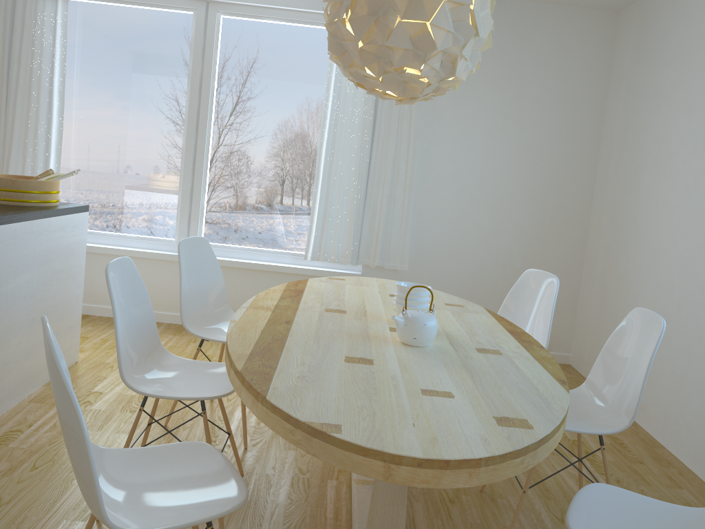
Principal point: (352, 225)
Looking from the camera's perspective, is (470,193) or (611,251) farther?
(470,193)

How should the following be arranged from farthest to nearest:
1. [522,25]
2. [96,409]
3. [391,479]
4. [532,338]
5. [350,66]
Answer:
[522,25]
[96,409]
[532,338]
[350,66]
[391,479]

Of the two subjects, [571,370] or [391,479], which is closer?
[391,479]

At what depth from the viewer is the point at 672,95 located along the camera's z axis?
3.66 meters

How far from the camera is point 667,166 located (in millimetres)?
3627

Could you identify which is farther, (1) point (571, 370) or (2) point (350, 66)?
(1) point (571, 370)

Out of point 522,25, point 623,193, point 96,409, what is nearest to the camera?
point 96,409

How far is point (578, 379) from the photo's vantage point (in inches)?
173

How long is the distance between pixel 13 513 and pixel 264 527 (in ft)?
2.87

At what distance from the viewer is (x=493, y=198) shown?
15.3ft

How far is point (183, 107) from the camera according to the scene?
467cm

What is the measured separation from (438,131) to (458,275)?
1.11m

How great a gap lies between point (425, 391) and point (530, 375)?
44 centimetres

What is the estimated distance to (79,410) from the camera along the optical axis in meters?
1.28

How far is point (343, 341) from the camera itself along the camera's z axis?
2.10 m

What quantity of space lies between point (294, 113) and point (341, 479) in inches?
113

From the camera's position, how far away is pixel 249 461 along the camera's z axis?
269 centimetres

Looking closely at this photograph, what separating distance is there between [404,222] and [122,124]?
7.50 feet

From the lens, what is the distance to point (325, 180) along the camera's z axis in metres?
4.55

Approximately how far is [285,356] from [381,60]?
1.05m

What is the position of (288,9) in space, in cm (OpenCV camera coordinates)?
(-48, -162, 457)

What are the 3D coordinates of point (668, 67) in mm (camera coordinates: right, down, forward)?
(1938, -975, 3741)

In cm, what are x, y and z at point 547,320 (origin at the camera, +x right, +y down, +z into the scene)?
(98, 48, 307)
